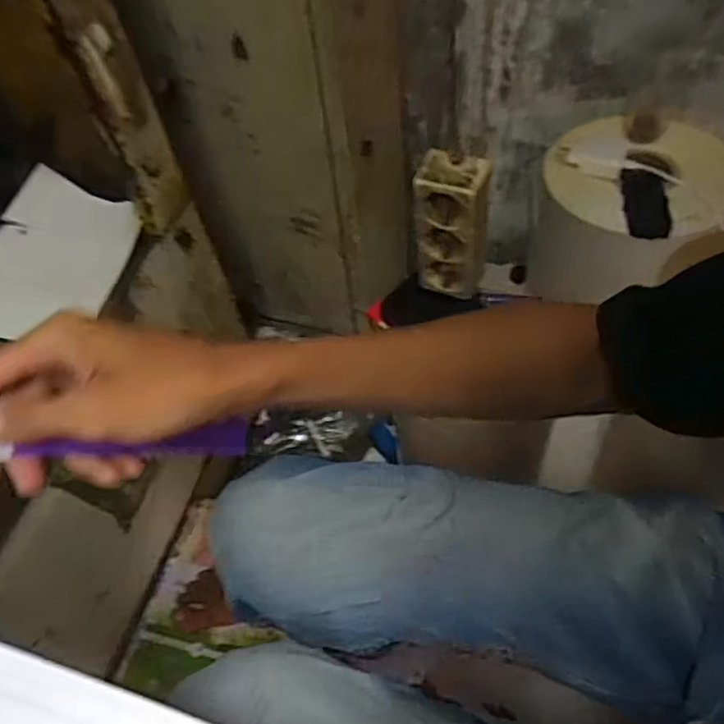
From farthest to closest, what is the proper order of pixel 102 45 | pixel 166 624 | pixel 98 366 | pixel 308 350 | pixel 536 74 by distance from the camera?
1. pixel 536 74
2. pixel 166 624
3. pixel 102 45
4. pixel 308 350
5. pixel 98 366

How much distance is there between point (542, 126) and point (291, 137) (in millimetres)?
428

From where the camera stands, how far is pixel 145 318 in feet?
2.416

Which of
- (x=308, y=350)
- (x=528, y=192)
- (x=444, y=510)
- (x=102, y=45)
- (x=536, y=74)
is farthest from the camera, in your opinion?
(x=528, y=192)

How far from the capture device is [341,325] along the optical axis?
121.0cm

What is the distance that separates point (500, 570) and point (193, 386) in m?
0.215

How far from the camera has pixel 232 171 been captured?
3.088 ft

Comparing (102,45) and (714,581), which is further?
(102,45)

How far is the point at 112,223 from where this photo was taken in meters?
0.765

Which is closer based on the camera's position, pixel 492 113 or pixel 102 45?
pixel 102 45

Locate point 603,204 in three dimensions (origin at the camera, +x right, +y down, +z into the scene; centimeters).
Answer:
(33.3, -21.7, 87.3)

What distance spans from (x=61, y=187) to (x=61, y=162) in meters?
0.029

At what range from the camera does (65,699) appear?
0.919ft

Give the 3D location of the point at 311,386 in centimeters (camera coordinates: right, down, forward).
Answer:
(-2.6, 1.3, 32.8)

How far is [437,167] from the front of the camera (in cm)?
53.3

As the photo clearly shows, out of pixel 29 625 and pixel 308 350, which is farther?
pixel 29 625

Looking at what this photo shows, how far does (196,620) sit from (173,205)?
20.60 inches

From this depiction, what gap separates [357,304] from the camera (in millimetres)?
1102

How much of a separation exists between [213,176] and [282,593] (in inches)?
28.50

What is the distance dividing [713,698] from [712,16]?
32.44 inches

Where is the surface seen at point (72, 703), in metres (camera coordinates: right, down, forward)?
(-0.128, 0.151, 0.280)

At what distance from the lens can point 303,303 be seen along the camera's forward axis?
1.160 m

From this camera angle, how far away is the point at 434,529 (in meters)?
0.383
